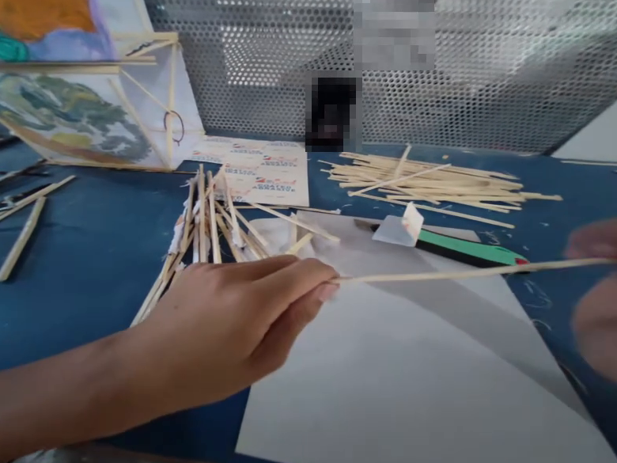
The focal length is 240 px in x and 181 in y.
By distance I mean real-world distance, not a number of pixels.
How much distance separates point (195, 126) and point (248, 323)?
535 mm

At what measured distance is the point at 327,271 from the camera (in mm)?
144

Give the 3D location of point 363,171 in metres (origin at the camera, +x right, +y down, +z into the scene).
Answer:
(0.092, -0.137, 0.426)

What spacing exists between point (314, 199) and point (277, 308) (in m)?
0.263

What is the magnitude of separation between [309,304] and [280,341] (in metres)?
0.027

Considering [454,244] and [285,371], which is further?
[454,244]

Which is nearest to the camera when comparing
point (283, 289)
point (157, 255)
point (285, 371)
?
point (283, 289)

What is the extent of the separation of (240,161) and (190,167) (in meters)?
0.092

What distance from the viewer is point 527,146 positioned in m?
0.557

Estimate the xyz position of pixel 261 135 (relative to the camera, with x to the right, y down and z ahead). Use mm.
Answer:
(-106, -290, 519)

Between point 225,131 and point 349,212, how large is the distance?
387 mm

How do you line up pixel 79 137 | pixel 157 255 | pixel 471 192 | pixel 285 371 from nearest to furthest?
pixel 285 371 < pixel 157 255 < pixel 79 137 < pixel 471 192

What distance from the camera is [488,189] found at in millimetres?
427

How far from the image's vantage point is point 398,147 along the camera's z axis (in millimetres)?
537

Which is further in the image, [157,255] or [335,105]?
[335,105]

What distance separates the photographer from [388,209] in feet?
1.213

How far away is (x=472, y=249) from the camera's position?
0.997 ft

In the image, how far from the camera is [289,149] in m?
0.485

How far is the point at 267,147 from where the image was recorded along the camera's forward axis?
19.03 inches

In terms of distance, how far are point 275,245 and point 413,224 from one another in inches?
6.25

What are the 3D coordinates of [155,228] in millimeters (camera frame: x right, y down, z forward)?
(-197, -6, 292)

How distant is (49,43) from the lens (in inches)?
7.11

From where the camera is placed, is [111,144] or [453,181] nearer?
[111,144]
